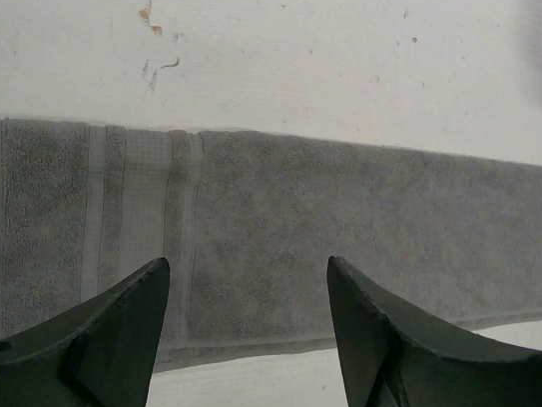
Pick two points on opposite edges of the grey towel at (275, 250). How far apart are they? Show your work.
Real span ≈ 17.8 cm
Opposite edges: (270, 353), (282, 136)
Apparent span = sqrt((282 - 270)^2 + (353 - 136)^2) = 217 px
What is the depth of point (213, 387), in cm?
29.3
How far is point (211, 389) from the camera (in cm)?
29.2
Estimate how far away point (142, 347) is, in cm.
11.4
